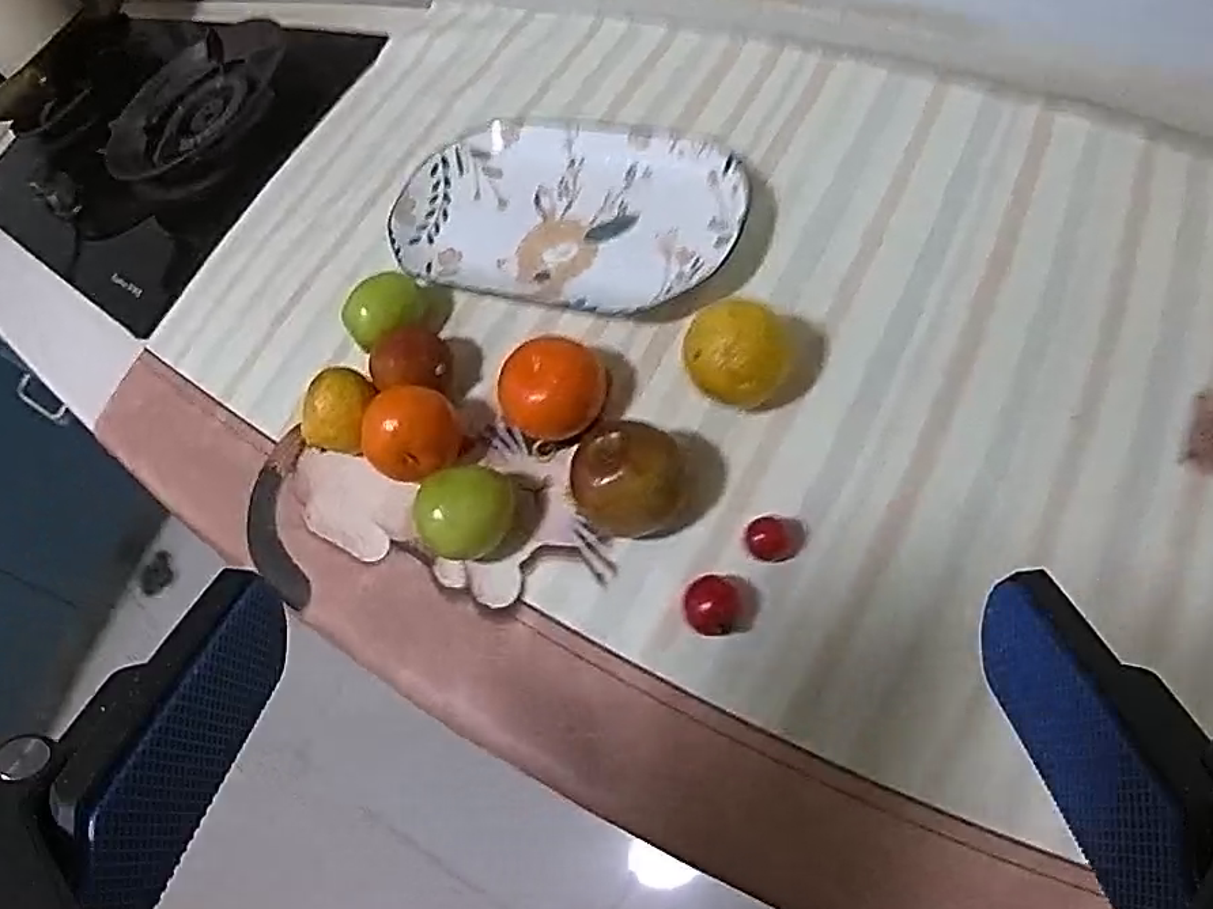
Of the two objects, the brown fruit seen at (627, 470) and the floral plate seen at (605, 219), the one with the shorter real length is the brown fruit.
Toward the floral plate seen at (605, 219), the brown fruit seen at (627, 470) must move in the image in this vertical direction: up.
